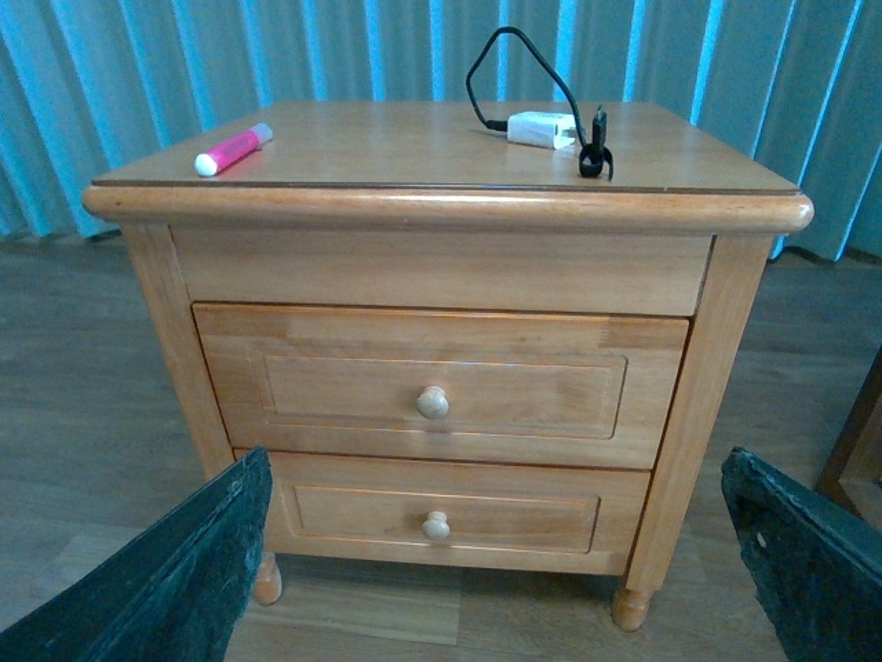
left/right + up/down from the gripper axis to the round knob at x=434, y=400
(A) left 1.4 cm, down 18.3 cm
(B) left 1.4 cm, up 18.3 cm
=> A
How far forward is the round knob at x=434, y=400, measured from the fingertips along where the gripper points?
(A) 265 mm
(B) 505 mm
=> A
